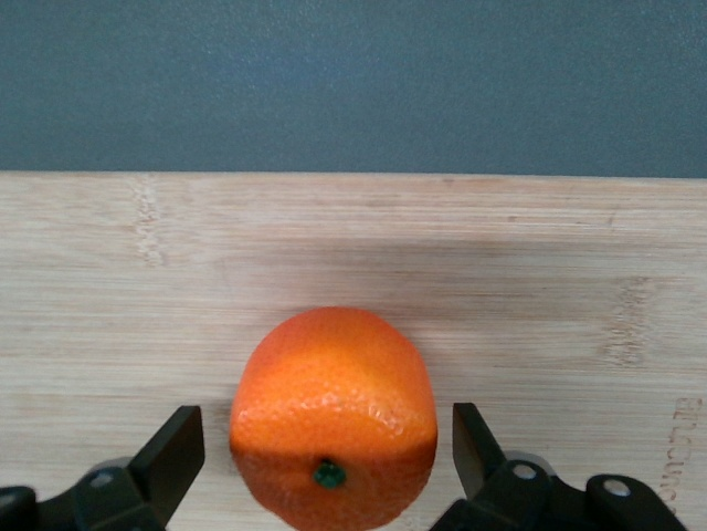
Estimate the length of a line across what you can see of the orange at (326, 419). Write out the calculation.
Real size ≈ 6.2 cm
Endpoints: (231, 419), (435, 419)
Apparent size = 435 - 231 = 204 px
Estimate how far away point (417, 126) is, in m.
0.161
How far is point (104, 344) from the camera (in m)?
0.173
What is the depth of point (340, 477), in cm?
12.1
